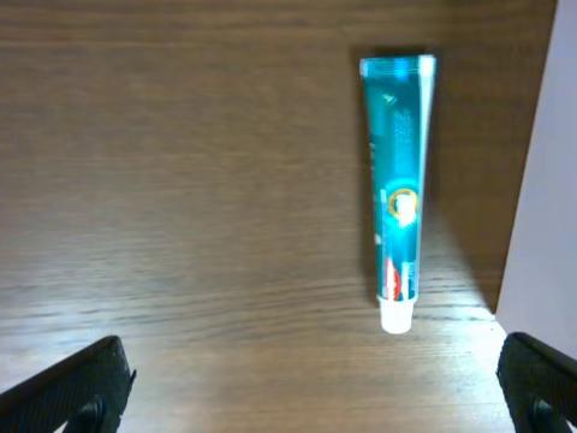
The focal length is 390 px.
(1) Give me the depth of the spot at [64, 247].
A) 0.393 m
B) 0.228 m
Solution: B
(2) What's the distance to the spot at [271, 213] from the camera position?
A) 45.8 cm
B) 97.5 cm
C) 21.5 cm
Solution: C
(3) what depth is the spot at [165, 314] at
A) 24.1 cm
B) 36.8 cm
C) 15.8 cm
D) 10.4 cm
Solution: A
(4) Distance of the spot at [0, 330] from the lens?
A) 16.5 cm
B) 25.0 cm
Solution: B
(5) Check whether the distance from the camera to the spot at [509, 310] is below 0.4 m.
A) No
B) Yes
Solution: B
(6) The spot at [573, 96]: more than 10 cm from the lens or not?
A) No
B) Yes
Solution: B
